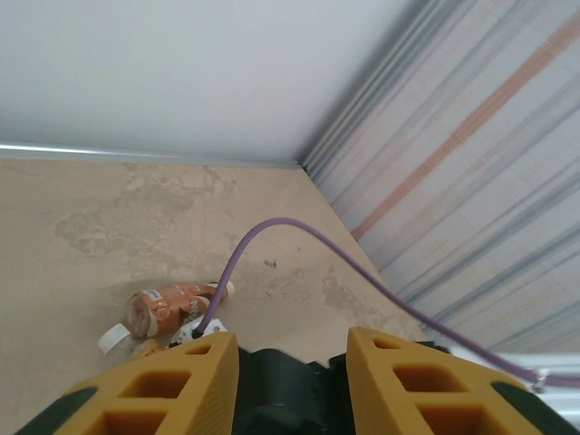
If an object at the centre and the white cap at 118,333 were listed from right to left, would the white cap at 118,333 be listed after or before the centre object? after
Which of the gripper's sides, left or right, faces the bottle at 158,312 from the wrist camera's view? left
